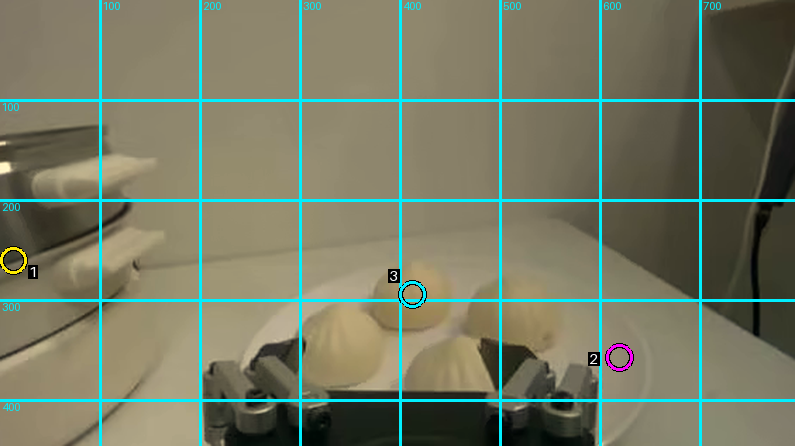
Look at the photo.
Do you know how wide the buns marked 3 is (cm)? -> 7.5 centimetres
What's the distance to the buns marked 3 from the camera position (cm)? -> 43.1 centimetres
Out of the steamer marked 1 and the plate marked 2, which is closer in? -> The steamer
